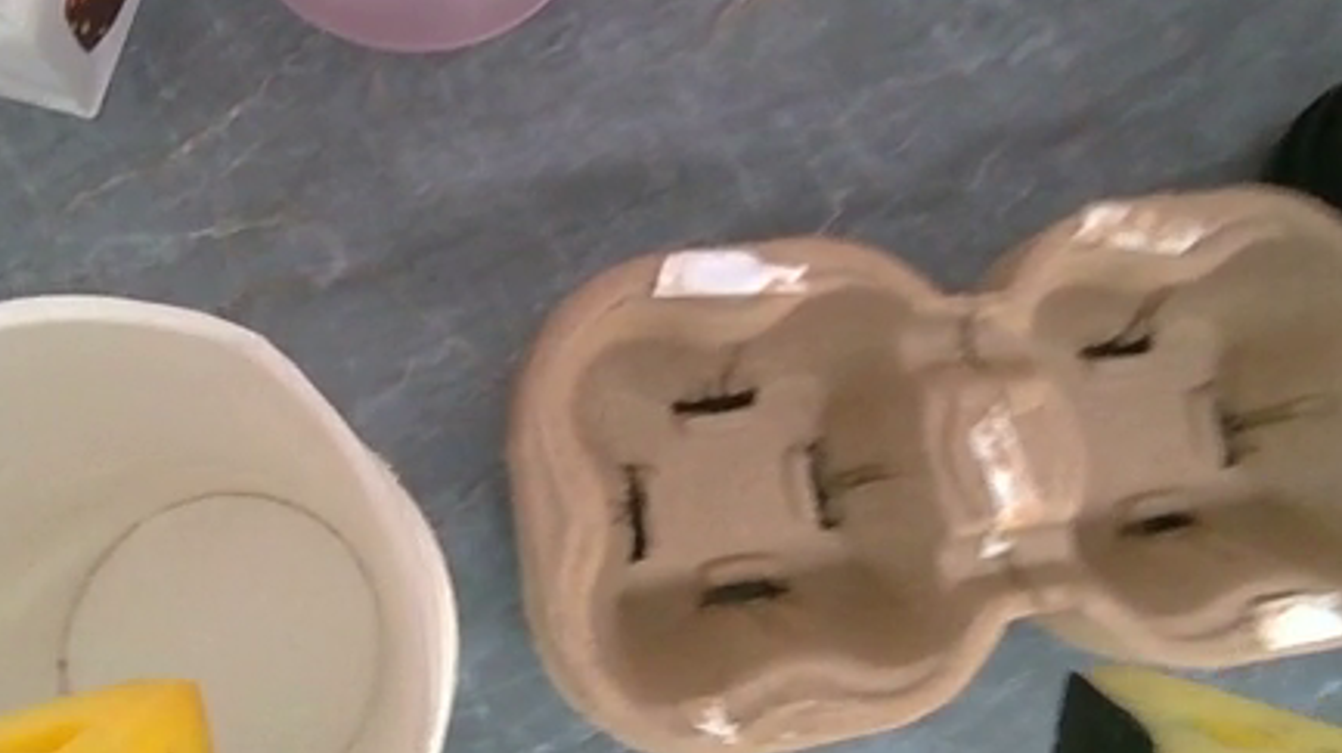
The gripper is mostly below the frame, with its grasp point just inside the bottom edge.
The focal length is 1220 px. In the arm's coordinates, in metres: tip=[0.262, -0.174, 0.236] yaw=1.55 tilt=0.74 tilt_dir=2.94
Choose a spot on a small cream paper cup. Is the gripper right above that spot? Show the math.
Small cream paper cup: at (4, 565)
Spot straight below the gripper: (493, 660)
Offset right in the picture ≈ -0.089 m
Offset up in the picture ≈ 0.018 m
Picture right, in the arm's axes = (cos(yaw), sin(yaw)) = (cos(1.55), sin(1.55)) = (0.021, 1.000)
Picture up, in the arm's axes = (-sin(yaw), cos(yaw)) = (-1.000, 0.021)
Move = offset right · picture right + offset up · picture up = -0.089 · (0.021, 1.000) + 0.018 · (-1.000, 0.021) = (-0.020, -0.089) m
Goal = tip + move = (0.262, -0.174) + (-0.020, -0.089) = (0.242, -0.263) m
Distance to move = √((-0.020)² + (-0.089)²) = 0.091 m
Lined up (within 0.02 m)? 0.091 ≥ 0.02, so no
